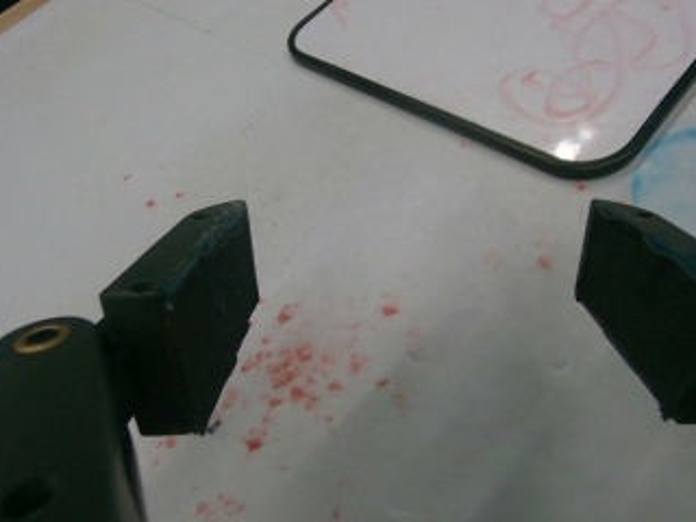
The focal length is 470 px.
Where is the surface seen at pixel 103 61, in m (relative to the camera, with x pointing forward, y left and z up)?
(0.267, 0.131, 0.107)

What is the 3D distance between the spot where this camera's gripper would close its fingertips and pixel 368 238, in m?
0.046

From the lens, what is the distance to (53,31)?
0.306 meters

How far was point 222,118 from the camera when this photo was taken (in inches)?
8.21

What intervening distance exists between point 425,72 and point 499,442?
136 millimetres

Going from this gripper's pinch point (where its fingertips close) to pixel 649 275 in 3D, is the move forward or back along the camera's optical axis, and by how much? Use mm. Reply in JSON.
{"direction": "back", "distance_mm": 25}

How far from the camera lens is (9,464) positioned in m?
0.054

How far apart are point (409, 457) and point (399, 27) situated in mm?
171

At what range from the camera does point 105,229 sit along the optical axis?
0.635 ft

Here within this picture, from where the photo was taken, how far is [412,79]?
0.181 metres

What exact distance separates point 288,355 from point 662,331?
96 millimetres

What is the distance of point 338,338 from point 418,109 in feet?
0.293

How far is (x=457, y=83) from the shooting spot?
171mm

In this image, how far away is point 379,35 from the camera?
0.201 m

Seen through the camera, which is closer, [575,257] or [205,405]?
[205,405]

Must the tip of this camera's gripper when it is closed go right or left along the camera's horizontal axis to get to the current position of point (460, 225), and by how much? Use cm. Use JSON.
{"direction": "right", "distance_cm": 2.0}

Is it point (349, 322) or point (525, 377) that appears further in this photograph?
point (349, 322)

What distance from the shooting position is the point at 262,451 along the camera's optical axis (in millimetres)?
127

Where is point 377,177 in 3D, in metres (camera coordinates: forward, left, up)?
(0.164, -0.011, 0.029)

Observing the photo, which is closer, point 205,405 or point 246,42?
point 205,405

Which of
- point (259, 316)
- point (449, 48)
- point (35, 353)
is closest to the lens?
point (35, 353)

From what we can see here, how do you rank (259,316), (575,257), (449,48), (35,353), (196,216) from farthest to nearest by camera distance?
(449,48) > (259,316) > (575,257) > (196,216) > (35,353)

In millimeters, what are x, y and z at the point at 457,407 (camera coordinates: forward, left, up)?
(117, -28, -37)

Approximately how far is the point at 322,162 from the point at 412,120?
3.6 centimetres

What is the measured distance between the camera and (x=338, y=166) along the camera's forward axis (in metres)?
0.173

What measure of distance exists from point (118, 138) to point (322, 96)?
0.099 m

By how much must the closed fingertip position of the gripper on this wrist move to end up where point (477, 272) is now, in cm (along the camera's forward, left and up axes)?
(2.7, -2.2, -0.8)
